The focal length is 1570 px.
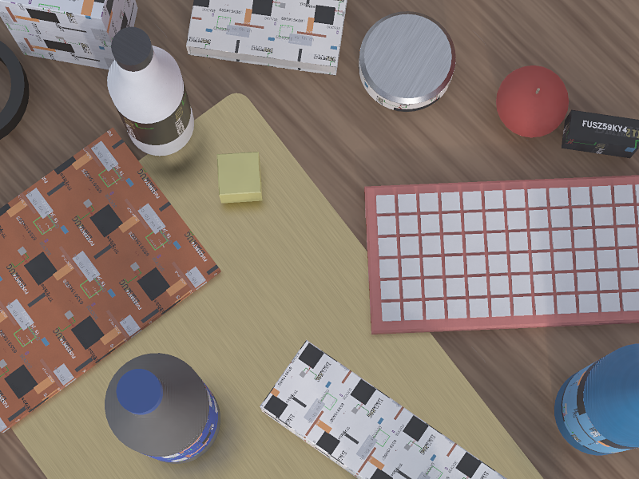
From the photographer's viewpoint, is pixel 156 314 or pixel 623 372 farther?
pixel 156 314

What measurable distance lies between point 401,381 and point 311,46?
1.001ft

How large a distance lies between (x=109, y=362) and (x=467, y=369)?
0.312 meters

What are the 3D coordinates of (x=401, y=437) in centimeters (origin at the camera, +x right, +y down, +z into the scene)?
(6.7, 16.3, 129.0)

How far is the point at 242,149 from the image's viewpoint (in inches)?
55.07

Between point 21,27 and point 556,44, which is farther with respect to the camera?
point 556,44

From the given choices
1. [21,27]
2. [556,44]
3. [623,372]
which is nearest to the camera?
[623,372]

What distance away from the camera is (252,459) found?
53.16 inches

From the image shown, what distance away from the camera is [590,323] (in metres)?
1.360

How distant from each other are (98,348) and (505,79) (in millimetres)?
424

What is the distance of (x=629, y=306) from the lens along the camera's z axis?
53.47 inches

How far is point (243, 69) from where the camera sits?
1.413m

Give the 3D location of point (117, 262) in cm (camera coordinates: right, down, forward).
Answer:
(-17.6, 2.0, 136.7)

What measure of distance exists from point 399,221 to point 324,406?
0.184 m

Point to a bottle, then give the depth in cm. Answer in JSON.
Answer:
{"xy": [149, 93], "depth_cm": 123.7}

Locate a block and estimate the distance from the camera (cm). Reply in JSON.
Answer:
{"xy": [239, 177], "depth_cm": 135.7}

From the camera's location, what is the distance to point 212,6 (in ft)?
4.575

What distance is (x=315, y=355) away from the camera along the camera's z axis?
1302 millimetres

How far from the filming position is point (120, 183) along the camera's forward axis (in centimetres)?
138.0
